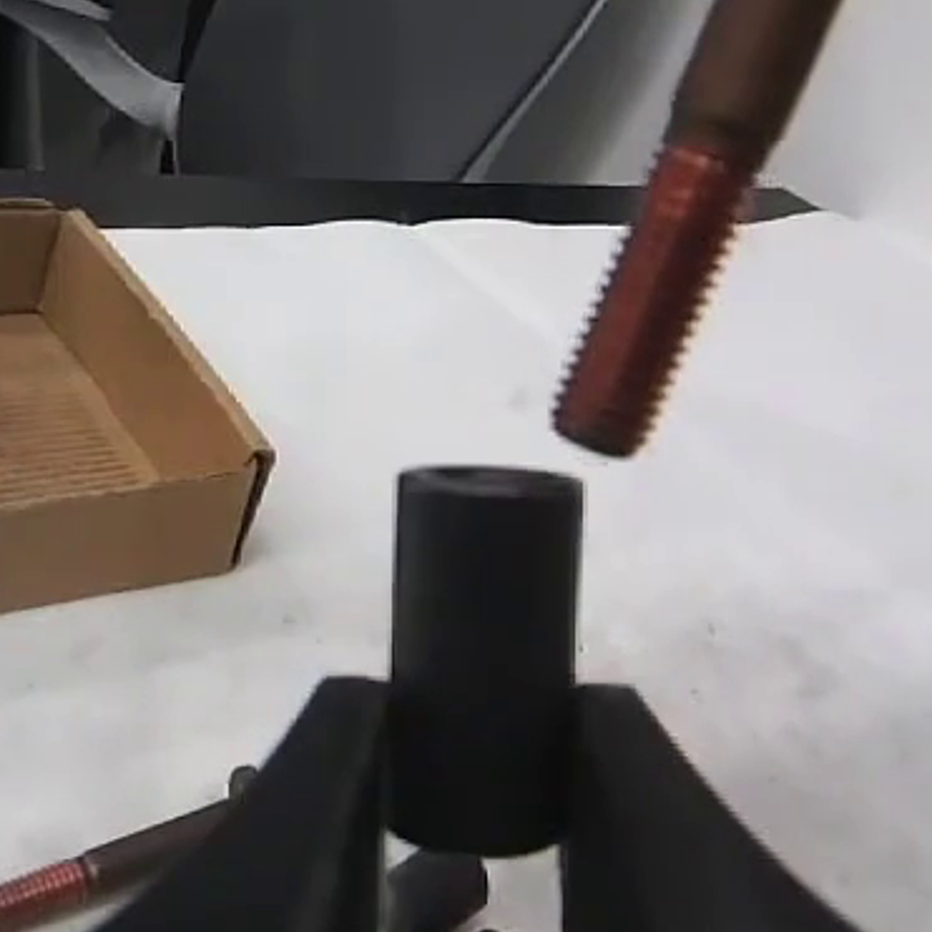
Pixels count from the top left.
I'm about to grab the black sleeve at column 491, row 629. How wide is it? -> That'd be about 1.7 centimetres.
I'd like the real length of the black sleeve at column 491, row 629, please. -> around 3.5 centimetres
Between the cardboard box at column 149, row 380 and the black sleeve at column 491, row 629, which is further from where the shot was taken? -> The cardboard box lies farther out.
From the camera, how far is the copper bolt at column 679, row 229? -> I'd estimate 9.9 centimetres.
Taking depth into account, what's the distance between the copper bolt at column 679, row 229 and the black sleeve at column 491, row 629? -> Roughly 3.9 centimetres in a straight line.
